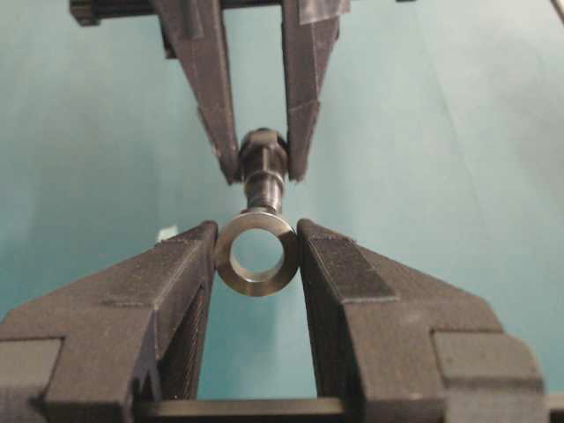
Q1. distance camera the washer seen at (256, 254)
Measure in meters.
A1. 0.273 m

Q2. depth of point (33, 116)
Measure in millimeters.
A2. 313 mm

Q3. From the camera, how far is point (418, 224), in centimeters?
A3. 29.0 cm

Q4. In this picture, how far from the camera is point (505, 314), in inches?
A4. 10.4 in

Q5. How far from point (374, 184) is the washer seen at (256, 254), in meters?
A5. 0.079 m

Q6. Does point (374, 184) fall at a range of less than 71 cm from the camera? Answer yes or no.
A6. Yes

